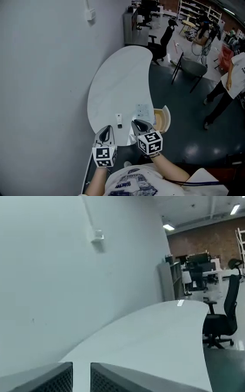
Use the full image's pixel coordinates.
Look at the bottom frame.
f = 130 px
What distance is the spot at pixel [14, 326] from the camera at (meters)?
Answer: 0.392 metres.
is the spot at pixel [186, 238] further away than 3 metres from cam
Answer yes or no.
Answer: Yes.
Please identify which of the spot at pixel [28, 271] and the table at [155, 339] is nearest the camera.
Answer: The spot at pixel [28, 271].
What depth does the camera see the spot at pixel [122, 214] at (meters)?
Answer: 1.145 metres.
What is the depth value of the spot at pixel [15, 276] (meters)?
Answer: 0.410 metres.
Give me the range from the camera to the spot at pixel [120, 335]. I need it in meters.
Answer: 0.685 metres.
What is the depth value of the spot at pixel [141, 269] (meters)?
Answer: 1.323 metres.
